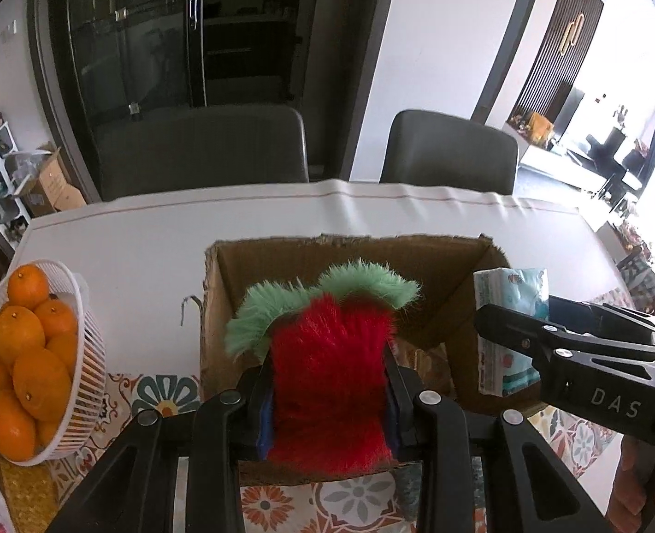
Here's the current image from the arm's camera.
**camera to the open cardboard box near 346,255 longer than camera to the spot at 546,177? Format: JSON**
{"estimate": false}

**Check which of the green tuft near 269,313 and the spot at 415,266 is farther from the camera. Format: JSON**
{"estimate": "spot at 415,266"}

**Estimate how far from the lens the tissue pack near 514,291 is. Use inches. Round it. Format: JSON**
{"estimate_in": 5}

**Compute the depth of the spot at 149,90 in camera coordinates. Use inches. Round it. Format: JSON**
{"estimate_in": 36}

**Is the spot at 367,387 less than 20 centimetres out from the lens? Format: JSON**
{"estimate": true}

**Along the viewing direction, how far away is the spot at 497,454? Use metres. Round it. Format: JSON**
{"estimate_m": 0.05}

